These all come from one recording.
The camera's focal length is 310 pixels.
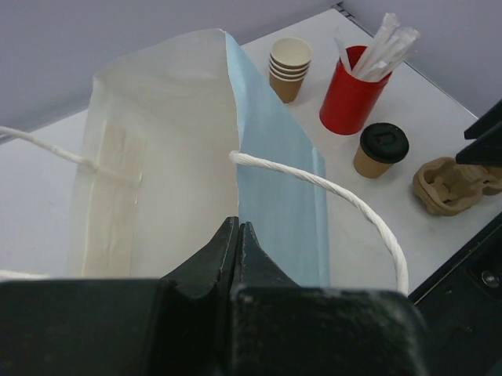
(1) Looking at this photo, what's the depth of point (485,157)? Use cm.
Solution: Roughly 36.1cm.
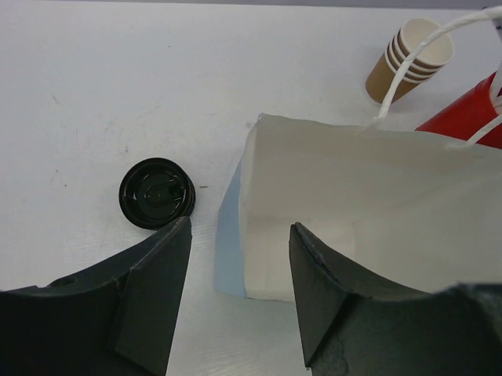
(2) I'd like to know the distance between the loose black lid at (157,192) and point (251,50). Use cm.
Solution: Roughly 32.1cm.
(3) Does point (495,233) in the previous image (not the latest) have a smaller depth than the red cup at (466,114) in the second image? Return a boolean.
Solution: False
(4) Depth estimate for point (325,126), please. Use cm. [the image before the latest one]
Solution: Roughly 70.1cm.
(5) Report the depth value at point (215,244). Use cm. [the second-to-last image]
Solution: Roughly 10.8cm.
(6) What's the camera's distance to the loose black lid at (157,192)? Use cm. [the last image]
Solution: Roughly 39.2cm.
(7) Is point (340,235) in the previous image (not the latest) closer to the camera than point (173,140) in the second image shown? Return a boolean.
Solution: False
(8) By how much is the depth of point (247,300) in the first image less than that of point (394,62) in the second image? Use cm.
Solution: 43.6cm.
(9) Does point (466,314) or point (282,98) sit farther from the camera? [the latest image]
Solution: Point (282,98).
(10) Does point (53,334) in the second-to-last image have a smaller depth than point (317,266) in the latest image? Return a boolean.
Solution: True
